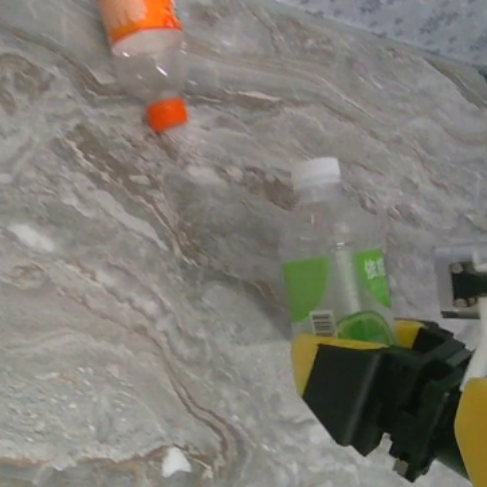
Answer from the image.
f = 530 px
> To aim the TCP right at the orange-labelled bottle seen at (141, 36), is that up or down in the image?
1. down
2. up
2. up
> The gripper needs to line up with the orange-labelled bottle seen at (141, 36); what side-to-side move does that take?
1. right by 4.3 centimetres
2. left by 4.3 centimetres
2. left by 4.3 centimetres
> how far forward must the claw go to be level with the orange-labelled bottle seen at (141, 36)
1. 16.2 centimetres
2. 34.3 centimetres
2. 34.3 centimetres
